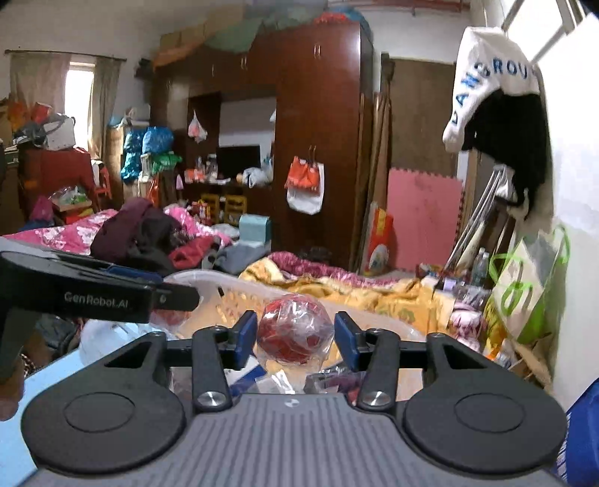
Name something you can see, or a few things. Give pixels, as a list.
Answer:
- blue table (49, 375)

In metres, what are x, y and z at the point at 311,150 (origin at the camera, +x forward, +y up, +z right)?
(2.287, 0.862, 0.125)

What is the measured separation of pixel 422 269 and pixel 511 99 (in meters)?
1.012

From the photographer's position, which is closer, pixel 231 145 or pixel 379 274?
pixel 379 274

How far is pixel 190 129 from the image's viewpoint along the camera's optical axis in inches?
109.36

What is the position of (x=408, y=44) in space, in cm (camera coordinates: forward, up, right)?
(207.4, 206.5, 111.9)

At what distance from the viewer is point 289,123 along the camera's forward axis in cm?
230.0

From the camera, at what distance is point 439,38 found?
1907 millimetres

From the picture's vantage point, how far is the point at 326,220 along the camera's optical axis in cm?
238.8

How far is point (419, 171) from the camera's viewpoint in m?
2.384

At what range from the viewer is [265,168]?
273.9 cm

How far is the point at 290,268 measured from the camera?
124.3 centimetres

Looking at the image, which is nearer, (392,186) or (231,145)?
(392,186)

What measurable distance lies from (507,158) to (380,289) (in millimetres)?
747

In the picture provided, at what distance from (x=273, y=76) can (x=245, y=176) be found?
1033 mm

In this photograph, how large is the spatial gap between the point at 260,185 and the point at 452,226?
1846 mm

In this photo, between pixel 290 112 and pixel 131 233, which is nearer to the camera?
pixel 131 233

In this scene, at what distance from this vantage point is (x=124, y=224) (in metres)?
1.084
